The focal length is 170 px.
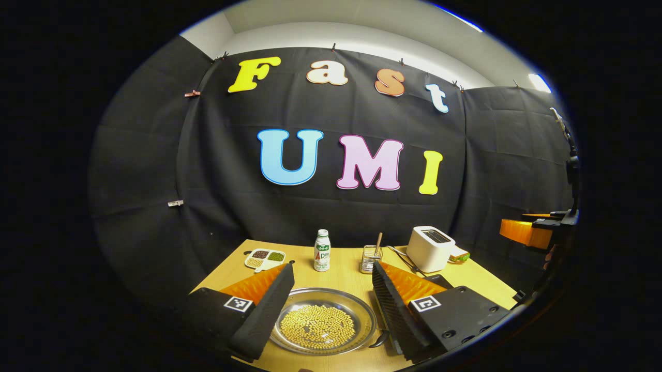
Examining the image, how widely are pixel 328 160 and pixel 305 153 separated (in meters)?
0.118

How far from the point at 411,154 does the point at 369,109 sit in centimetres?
36.9

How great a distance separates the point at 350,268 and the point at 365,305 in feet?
0.851

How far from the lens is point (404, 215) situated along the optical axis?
0.880 m

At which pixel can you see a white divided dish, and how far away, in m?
(264, 258), 0.593 m

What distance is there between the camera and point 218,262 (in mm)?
716

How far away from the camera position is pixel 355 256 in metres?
0.703

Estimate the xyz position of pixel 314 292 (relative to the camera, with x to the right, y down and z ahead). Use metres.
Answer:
(-0.048, 0.341, 0.393)

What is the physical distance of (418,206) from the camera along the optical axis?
34.58 inches

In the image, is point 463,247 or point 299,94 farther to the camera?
point 463,247

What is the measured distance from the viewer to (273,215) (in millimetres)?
802

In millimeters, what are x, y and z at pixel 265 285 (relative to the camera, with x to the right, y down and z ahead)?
(-50, 83, 98)

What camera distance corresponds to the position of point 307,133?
77.3 centimetres

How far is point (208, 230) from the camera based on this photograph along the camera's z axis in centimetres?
70.7

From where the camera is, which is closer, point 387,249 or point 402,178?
point 387,249

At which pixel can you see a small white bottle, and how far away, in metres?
(321,251), 0.554 metres

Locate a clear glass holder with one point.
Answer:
(371, 259)

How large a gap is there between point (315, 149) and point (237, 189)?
1.500 feet

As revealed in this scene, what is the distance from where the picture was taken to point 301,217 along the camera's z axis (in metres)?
0.831
